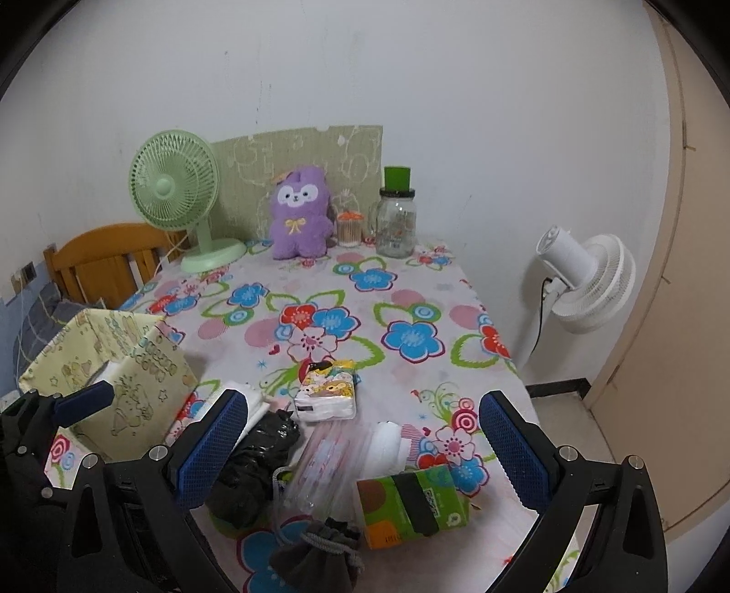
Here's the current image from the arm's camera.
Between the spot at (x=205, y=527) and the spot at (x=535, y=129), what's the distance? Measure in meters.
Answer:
0.932m
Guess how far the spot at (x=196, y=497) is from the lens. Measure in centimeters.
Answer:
6.1cm
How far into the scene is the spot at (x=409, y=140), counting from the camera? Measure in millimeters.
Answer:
563mm
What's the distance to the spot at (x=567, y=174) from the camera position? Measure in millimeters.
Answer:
559mm
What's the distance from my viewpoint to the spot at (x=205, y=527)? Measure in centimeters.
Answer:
15.0cm
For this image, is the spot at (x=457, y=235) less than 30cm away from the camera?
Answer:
no
